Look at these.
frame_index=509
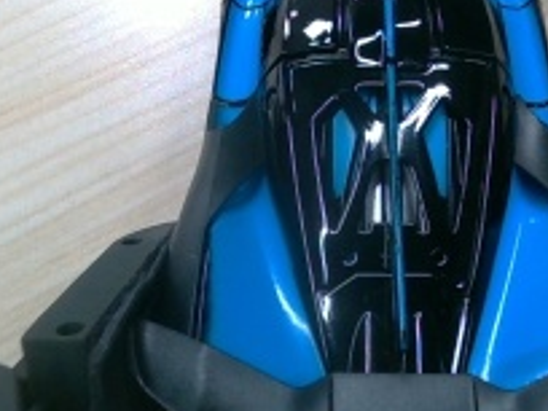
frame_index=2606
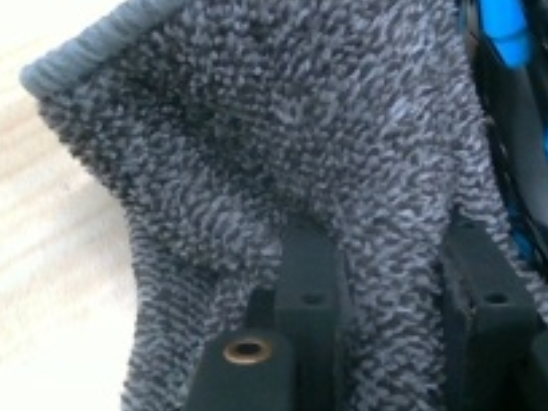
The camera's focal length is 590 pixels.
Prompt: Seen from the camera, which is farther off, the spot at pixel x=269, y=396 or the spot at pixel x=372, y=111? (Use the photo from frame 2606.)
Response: Looks like the spot at pixel x=372, y=111.

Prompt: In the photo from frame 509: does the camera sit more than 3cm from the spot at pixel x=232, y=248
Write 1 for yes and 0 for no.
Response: 1

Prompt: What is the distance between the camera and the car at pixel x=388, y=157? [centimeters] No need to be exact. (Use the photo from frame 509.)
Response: Depth: 8cm.

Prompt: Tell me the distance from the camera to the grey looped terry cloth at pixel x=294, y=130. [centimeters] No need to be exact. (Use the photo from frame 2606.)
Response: It's 9cm away.

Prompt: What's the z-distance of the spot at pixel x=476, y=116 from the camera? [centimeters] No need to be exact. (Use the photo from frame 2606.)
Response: Close to 10cm.

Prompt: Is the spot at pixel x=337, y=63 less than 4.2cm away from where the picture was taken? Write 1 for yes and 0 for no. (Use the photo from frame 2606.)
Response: 0

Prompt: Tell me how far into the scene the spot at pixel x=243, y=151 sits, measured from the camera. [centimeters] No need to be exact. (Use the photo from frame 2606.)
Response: 9cm.

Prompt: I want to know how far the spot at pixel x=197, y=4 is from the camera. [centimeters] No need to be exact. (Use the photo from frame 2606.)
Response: It's roughly 8cm from the lens.

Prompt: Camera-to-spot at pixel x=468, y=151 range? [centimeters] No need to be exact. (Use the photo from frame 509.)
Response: Depth: 8cm.

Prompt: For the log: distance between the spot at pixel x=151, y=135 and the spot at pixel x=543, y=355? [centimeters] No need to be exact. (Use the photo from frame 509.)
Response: 10cm

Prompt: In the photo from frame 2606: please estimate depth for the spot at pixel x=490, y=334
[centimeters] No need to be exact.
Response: 7cm, roughly.

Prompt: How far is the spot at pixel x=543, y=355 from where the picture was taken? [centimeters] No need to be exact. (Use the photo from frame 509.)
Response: Around 7cm.

